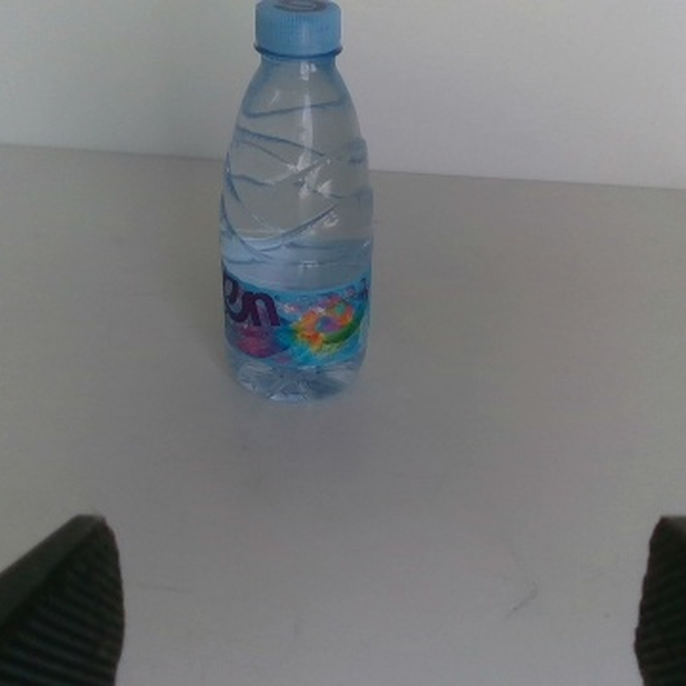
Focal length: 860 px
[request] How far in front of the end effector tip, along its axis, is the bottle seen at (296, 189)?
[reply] 23.5 cm along the approach axis.
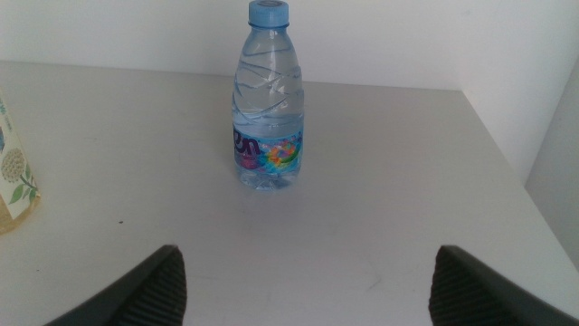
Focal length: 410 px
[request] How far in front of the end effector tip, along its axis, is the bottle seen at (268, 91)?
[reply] 23.6 cm along the approach axis.
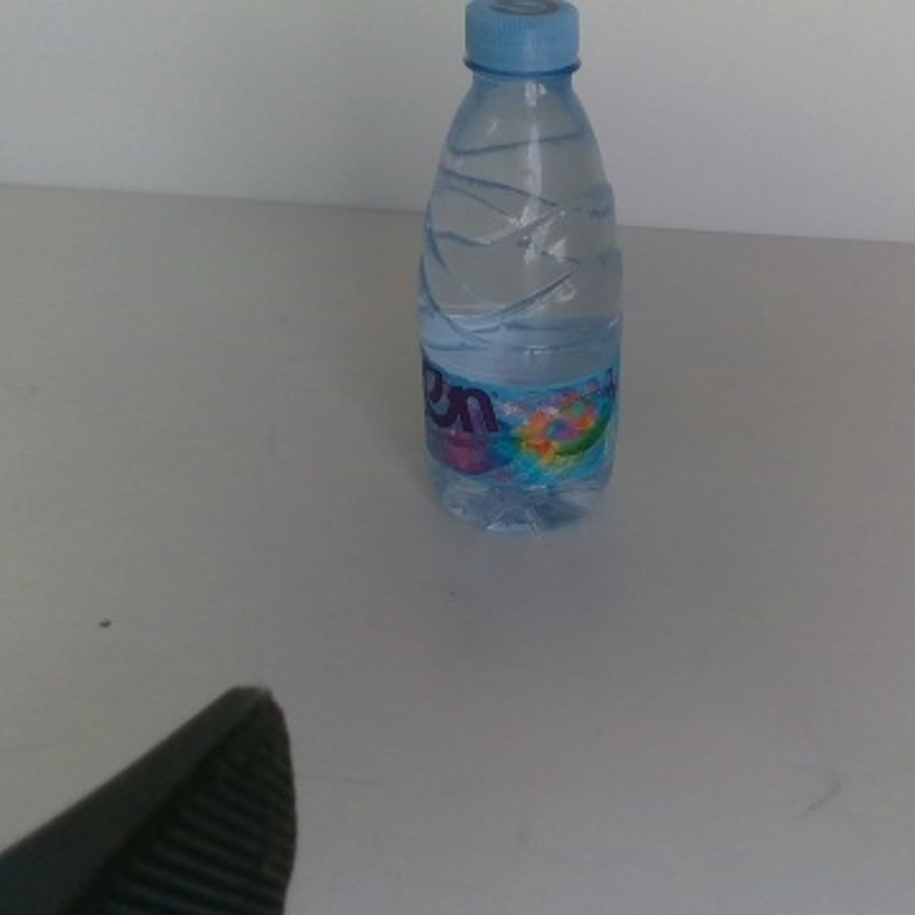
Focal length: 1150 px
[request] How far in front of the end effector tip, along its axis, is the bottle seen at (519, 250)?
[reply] 23.5 cm along the approach axis.
